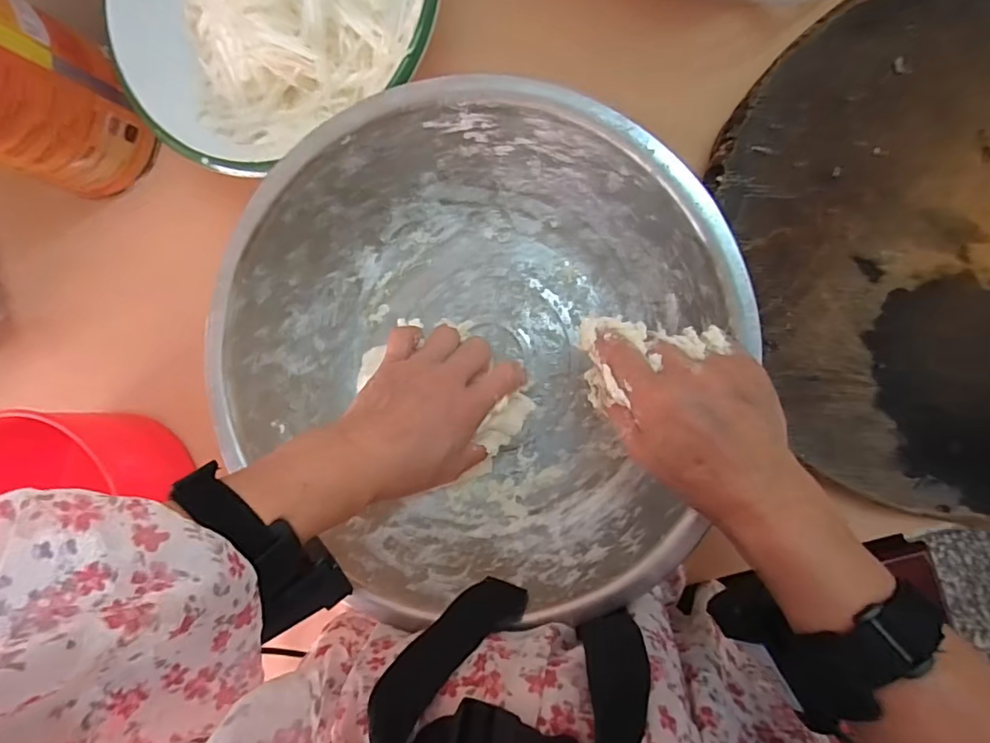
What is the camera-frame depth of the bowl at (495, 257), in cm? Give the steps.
Edge pixels: (206, 350), (760, 350)
Real size across the view ~ 39.5 cm
Size in pixels = 760 - 206 = 554 px
Focal length ~ 520 px
Depth = focal length * real size / size in pixels = 520 * 39.5 / 554 = 37.1 cm
